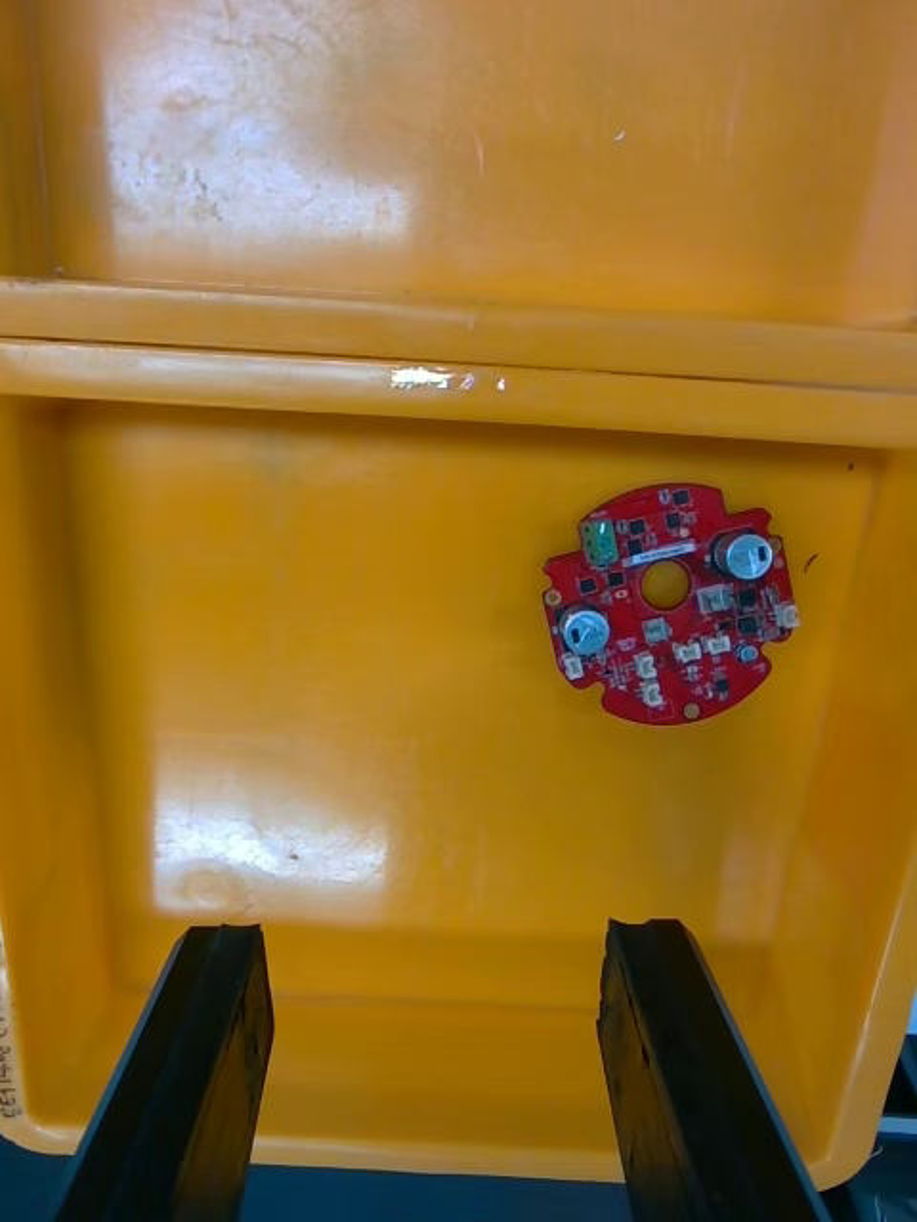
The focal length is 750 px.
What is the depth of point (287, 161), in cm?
24.7
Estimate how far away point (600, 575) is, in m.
0.280
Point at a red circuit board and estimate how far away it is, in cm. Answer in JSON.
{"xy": [711, 652], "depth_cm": 27.6}
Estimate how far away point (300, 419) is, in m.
0.271
